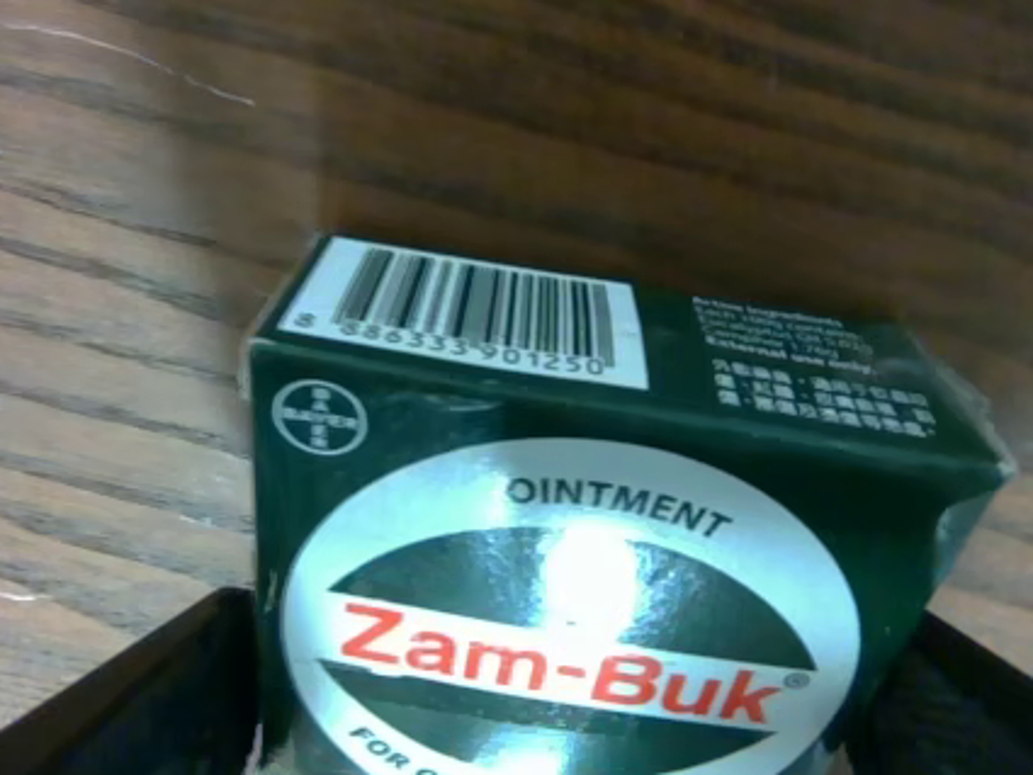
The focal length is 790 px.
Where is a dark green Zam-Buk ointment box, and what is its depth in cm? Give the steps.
Pixel: (628, 489)
Endpoints: (258, 510), (980, 510)
Span in pixels = 980 - 258 = 722 px
True span ~ 6.0 cm
Distance from the camera = focal length * true span / span in pixels = 790 * 6.0 / 722 = 6.6 cm
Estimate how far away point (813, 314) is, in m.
0.083
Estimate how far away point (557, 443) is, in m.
0.062
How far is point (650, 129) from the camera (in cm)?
7.6
